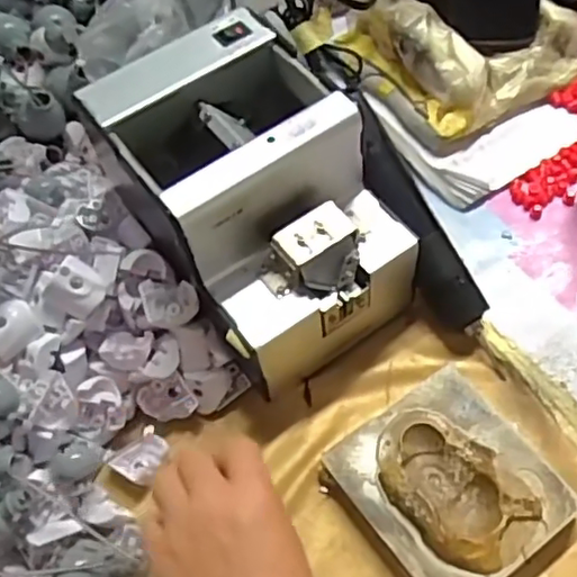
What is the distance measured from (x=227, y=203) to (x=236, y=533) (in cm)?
17.4

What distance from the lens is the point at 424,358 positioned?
46.7 centimetres

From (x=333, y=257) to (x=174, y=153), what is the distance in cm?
13.8

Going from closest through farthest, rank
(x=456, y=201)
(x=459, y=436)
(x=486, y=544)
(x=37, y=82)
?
1. (x=486, y=544)
2. (x=459, y=436)
3. (x=456, y=201)
4. (x=37, y=82)

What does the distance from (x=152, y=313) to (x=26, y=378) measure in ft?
0.281

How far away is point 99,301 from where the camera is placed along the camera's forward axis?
436mm

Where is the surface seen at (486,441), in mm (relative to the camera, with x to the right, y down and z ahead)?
(119, 92, 407)

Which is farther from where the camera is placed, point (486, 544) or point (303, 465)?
point (303, 465)

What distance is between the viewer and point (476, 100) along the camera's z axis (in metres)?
0.553

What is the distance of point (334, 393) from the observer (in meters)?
0.462

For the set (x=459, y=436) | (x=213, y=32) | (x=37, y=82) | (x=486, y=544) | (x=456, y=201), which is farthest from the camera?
(x=37, y=82)

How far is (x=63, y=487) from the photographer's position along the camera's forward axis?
39.9cm

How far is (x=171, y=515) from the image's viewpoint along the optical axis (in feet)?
1.097

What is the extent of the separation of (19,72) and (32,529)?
400mm

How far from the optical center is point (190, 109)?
445 mm

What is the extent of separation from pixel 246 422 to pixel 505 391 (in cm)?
17.2

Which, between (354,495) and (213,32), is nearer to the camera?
(354,495)

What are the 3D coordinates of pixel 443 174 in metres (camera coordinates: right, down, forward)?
(0.122, -0.088, 0.543)

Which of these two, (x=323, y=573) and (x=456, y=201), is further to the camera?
(x=456, y=201)

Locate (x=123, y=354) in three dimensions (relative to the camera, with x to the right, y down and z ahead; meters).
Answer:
(-0.103, 0.042, 0.440)

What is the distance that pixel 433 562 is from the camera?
372 millimetres

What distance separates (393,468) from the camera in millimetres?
400

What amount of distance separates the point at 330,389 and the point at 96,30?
0.353 m
